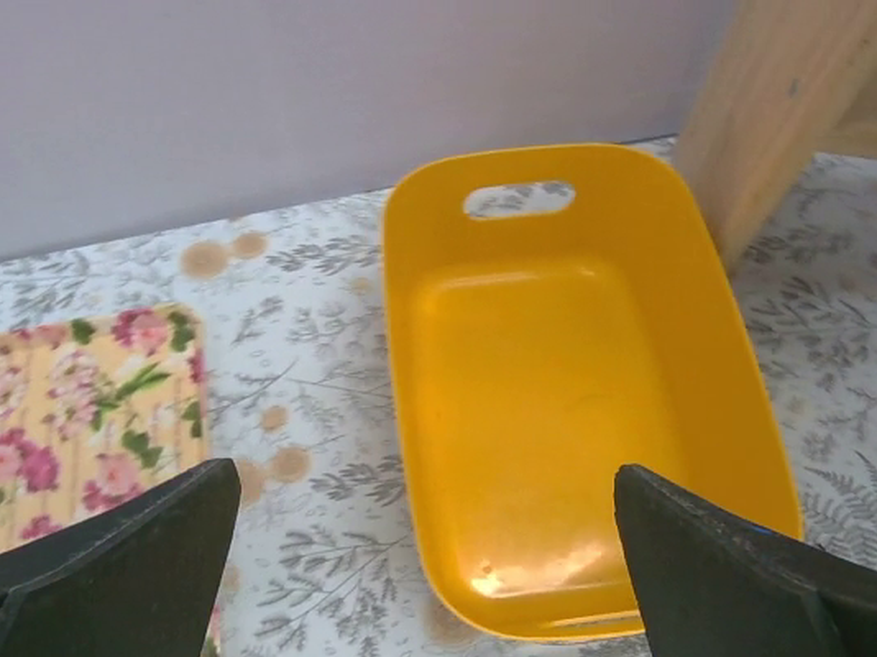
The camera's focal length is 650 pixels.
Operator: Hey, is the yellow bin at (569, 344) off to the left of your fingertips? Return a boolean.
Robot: false
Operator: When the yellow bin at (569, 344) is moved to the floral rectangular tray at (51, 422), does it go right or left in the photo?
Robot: left
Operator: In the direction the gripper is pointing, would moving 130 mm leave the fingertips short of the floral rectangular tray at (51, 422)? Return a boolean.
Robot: true
